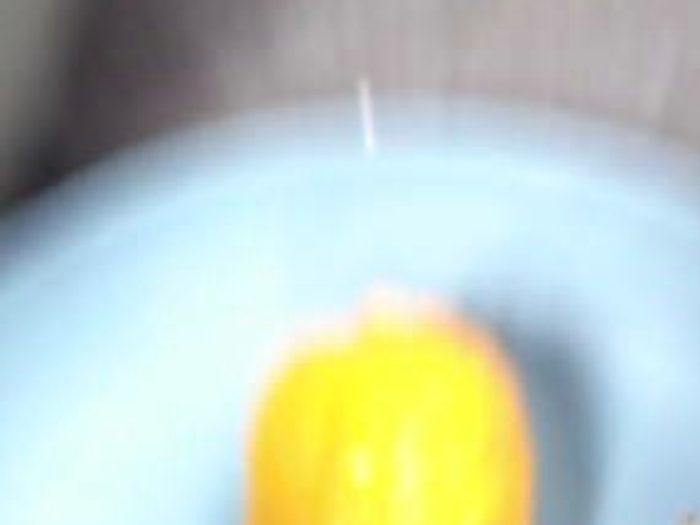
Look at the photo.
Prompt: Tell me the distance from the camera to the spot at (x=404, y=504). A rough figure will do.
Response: The photo places the spot at (x=404, y=504) at a depth of 14 centimetres.

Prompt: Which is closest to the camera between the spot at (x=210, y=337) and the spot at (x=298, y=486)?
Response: Checking the spot at (x=210, y=337) against the spot at (x=298, y=486), the one with less depth is the spot at (x=298, y=486).

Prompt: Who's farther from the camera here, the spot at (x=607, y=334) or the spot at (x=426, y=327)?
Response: Between the spot at (x=426, y=327) and the spot at (x=607, y=334), the one that lies farther from the camera is the spot at (x=607, y=334).

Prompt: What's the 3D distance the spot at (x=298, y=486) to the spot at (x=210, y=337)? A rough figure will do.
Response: The vector from the spot at (x=298, y=486) to the spot at (x=210, y=337) has a length of 5 centimetres.

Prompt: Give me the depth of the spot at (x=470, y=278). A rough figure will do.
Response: From the lens, the spot at (x=470, y=278) is about 18 centimetres away.

